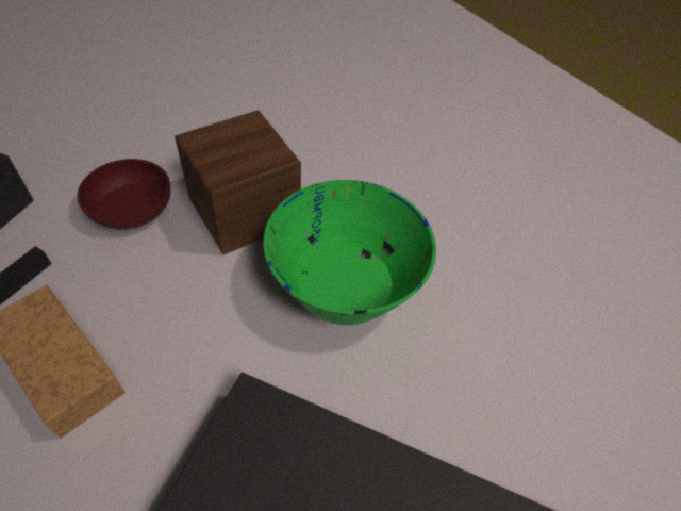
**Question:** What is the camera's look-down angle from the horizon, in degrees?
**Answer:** Roughly 52°

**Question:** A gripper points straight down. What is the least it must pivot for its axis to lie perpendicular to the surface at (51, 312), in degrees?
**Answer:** Roughly 0°

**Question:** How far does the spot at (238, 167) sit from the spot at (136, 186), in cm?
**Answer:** Roughly 10.8cm

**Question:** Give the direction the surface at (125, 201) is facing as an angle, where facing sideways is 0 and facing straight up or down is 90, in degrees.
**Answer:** Roughly 90°

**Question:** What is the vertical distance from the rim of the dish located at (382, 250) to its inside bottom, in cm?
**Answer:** Roughly 4.3cm

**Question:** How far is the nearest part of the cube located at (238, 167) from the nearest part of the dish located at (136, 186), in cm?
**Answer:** Roughly 1.0cm

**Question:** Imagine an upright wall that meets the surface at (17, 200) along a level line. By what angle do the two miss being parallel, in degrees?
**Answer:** Roughly 0°

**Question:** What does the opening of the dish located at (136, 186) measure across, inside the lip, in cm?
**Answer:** Roughly 5.7cm

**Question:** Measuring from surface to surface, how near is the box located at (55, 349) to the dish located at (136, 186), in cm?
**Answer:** Roughly 5.6cm

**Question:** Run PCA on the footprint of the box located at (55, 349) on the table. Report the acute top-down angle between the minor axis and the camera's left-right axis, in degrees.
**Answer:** Roughly 48°

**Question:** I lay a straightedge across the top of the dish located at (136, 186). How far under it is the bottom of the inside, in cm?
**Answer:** Roughly 1.6cm

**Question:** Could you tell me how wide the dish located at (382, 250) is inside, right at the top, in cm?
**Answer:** Roughly 9.8cm

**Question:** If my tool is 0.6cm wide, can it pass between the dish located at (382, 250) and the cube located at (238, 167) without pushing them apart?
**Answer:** Yes

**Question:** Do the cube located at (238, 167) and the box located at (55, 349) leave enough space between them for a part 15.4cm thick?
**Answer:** No

